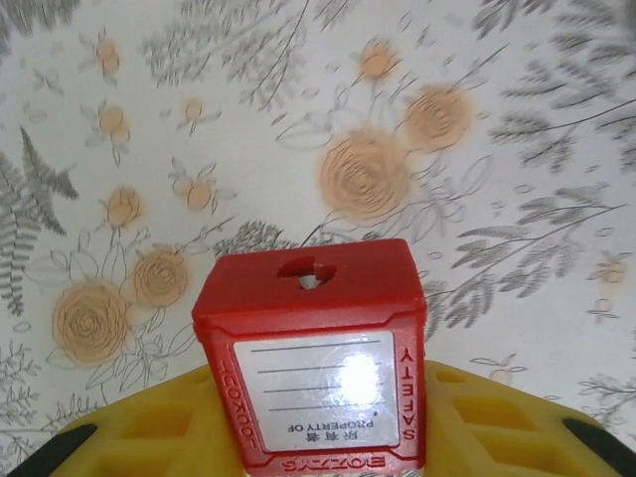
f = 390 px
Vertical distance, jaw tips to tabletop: 8 cm
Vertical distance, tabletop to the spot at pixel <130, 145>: 0 cm
